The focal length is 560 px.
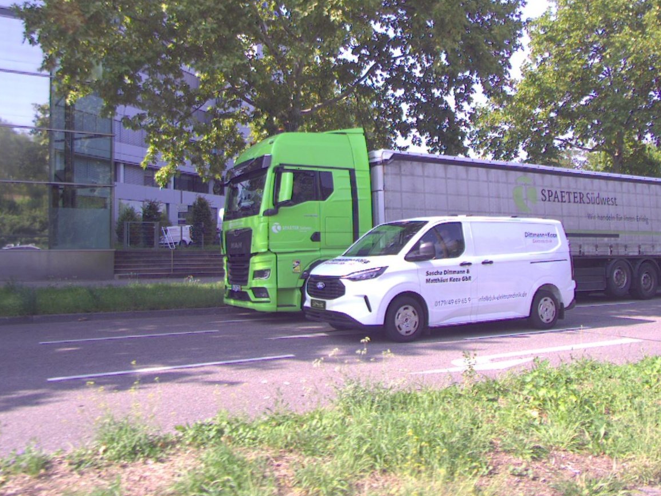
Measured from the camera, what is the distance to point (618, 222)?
16377 mm

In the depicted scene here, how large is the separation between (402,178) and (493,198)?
2.81 metres

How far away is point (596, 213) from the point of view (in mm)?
15868

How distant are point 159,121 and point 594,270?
13310 millimetres

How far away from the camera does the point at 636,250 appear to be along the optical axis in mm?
16849

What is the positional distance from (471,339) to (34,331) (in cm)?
716

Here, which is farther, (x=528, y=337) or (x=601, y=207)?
(x=601, y=207)

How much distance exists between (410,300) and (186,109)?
10.9m

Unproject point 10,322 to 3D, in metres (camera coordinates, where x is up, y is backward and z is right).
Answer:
(-1.38, -10.72, -6.17)

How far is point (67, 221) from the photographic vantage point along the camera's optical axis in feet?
70.4

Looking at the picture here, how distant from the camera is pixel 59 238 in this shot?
70.0ft

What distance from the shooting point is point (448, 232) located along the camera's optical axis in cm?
973

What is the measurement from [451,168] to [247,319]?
5807mm

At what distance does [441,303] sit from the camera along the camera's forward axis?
8.97 metres

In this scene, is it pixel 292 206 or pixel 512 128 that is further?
pixel 512 128

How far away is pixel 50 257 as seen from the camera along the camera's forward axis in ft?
69.4

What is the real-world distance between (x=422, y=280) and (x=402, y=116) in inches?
464

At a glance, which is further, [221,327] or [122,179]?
[122,179]

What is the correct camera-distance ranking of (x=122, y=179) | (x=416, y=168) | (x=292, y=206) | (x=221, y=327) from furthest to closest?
(x=122, y=179) → (x=416, y=168) → (x=292, y=206) → (x=221, y=327)

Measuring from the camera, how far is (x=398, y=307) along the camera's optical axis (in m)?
8.57

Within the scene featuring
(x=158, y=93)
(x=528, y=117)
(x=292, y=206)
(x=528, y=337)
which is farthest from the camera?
(x=528, y=117)

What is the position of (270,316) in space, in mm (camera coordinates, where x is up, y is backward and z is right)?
(-1331, -11493, -1222)

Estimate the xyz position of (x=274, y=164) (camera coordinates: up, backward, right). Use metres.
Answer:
(1.56, -10.91, -1.10)
